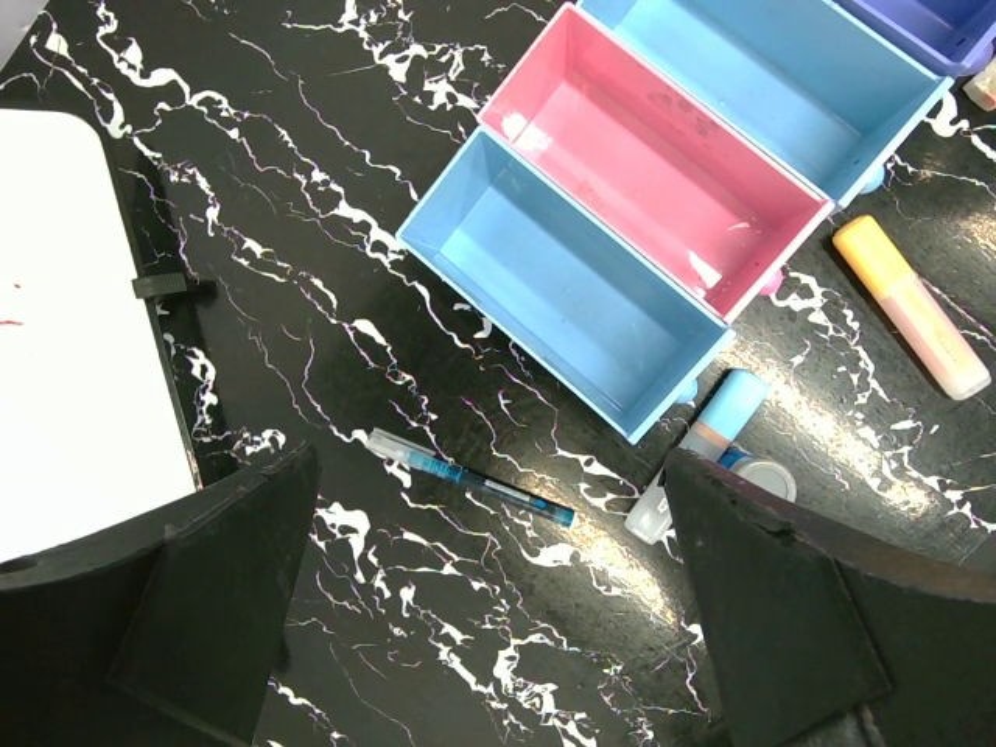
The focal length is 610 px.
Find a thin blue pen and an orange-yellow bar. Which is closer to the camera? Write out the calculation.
Thin blue pen: pixel (475, 480), depth: about 38.8 cm
Orange-yellow bar: pixel (911, 307), depth: about 33.6 cm
Depths: 33.6 < 38.8
Closer to the camera: orange-yellow bar
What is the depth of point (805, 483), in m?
0.363
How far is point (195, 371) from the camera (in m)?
0.423
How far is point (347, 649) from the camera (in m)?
0.411
